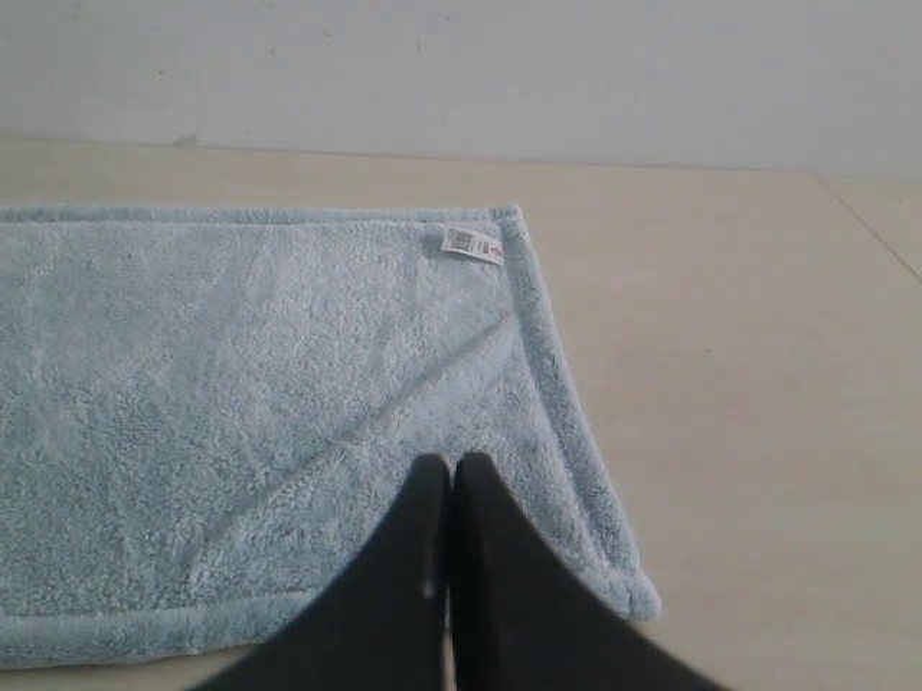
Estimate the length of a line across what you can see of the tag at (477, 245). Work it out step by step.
Real size ≈ 4.5 cm
Opposite edges: (444, 237), (503, 252)
Size in pixels = √((503 - 444)² + (252 - 237)²) = 61 px
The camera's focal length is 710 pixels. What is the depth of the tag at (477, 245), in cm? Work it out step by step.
Depth = focal length × real size / size in pixels = 710 × 4.5 / 61 = 52.4 cm
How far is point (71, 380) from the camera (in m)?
0.384
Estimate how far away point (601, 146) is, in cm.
66.2
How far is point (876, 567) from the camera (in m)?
0.317
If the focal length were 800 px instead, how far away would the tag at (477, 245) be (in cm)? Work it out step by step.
Depth = focal length × real size / size in pixels = 800 × 4.5 / 61 = 59.0 cm
